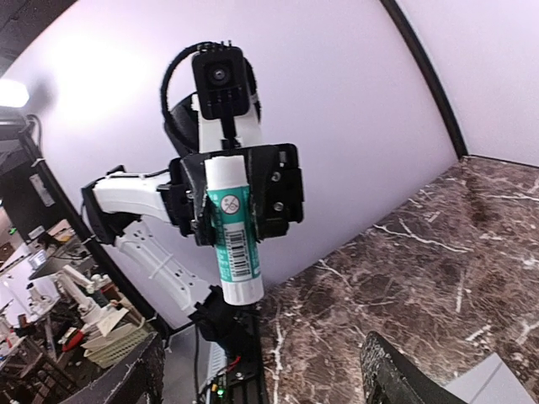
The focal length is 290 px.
the white cap seen at [225, 172] left or right of hand: Left
planar end effector move to the glue stick: 1.4 cm left, 0.0 cm up
fingertip advance needed to reach the white cap seen at [225, 172]: 7.7 cm
the glue stick distance from lens: 15.0 cm
